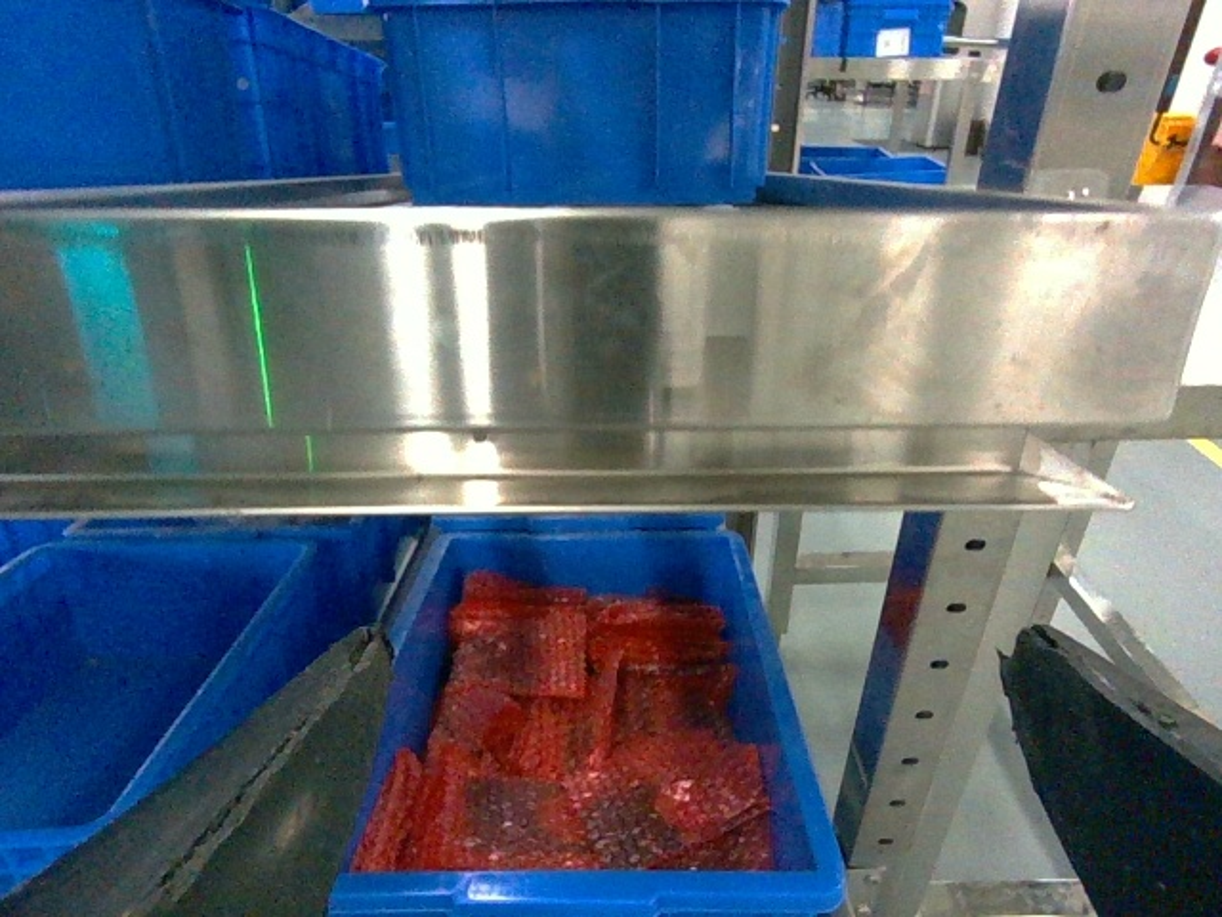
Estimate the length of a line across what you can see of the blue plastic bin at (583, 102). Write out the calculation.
True span ≈ 32.2 cm
Edge pixels: (396, 102), (770, 102)
Span in pixels = 770 - 396 = 374 px
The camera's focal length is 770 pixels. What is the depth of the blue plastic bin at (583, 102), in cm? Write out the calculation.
Distance = focal length · true span / span in pixels = 770 · 32.2 / 374 = 66.3 cm
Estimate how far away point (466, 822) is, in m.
0.578
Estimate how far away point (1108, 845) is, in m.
0.083
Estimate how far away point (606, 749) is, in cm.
66.4
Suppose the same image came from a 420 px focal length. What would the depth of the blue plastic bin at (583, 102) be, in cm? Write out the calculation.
Distance = focal length · true span / span in pixels = 420 · 32.2 / 374 = 36.2 cm
